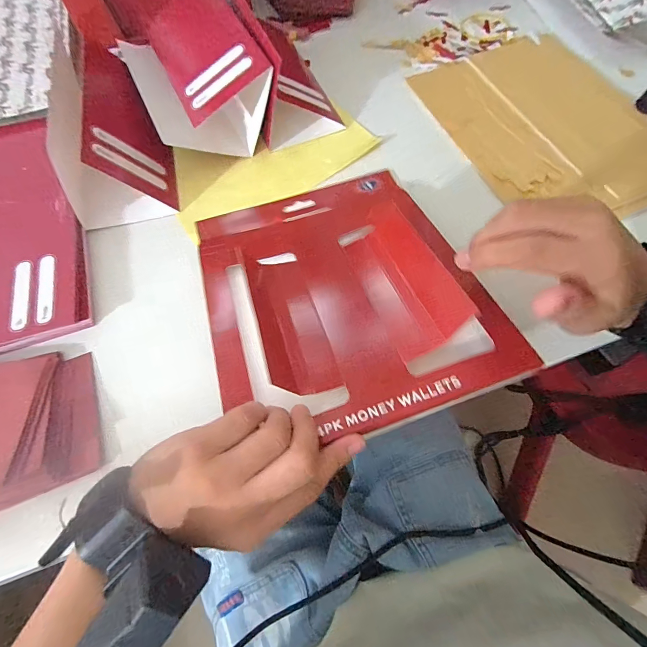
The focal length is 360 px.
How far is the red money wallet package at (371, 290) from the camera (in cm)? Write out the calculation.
Edge pixels: (222, 407), (516, 326)
Physical span ≈ 23.3 cm
Span in pixels = sqrt((516 - 222)^2 + (407 - 326)^2) = 305 px
Depth = focal length * physical span / span in pixels = 360 * 23.3 / 305 = 27.5 cm
